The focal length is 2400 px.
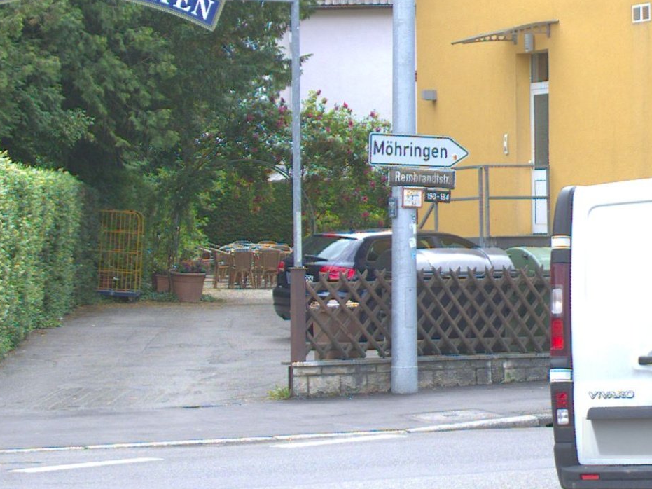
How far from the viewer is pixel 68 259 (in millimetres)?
34231

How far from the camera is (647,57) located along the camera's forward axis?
1262 inches

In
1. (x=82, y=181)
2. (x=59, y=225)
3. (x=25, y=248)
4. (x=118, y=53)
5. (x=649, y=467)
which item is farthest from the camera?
(x=118, y=53)

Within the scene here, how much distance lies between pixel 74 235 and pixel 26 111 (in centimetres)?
217

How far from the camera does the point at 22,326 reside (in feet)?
92.7

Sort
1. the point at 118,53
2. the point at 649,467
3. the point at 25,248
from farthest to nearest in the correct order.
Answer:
the point at 118,53
the point at 25,248
the point at 649,467

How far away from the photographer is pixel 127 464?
18624 mm

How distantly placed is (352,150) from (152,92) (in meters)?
4.32

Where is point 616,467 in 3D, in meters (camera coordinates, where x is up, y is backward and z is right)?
(-1.12, -12.08, 1.47)

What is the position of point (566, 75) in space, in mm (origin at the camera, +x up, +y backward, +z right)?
(2606, -37155, 3724)

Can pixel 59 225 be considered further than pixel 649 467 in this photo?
Yes

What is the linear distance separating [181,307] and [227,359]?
9.61 metres

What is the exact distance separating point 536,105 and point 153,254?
29.0ft

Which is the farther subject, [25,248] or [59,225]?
[59,225]

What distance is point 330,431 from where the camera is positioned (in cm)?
2146

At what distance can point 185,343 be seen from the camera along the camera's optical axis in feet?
101

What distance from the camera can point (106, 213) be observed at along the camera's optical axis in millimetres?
38213

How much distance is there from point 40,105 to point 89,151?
3.72m

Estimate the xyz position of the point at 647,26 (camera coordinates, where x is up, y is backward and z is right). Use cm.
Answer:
(290, -3204, 431)

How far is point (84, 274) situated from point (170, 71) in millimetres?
6442

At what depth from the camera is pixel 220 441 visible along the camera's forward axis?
20866mm

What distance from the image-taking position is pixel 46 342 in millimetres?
31207
